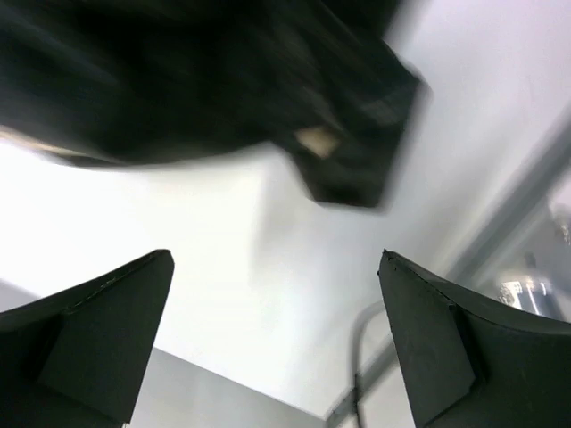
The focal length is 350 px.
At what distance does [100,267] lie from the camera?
0.370 meters

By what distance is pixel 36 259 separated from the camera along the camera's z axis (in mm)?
389

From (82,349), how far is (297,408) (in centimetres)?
43.3

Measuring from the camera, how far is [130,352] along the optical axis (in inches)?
4.45

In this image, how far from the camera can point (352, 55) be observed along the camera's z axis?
0.189 m

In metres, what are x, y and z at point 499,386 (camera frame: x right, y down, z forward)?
(0.040, 0.032, 0.066)

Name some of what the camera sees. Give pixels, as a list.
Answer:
- pillowcase (178, 80)

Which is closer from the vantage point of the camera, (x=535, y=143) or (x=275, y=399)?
(x=535, y=143)

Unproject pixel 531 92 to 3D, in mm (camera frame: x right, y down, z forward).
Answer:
(127, -66, 180)

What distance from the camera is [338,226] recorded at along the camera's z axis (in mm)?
262

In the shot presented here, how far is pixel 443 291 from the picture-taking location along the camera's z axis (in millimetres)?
96

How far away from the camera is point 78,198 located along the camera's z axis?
31.5 cm

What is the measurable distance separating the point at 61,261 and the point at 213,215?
0.215 metres

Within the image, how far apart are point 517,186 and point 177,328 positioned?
0.362m

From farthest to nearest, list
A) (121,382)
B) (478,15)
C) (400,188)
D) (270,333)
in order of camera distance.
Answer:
(270,333) > (400,188) > (478,15) > (121,382)

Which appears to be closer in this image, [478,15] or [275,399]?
[478,15]

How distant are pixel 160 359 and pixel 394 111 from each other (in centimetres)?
47.2

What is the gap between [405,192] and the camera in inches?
9.15
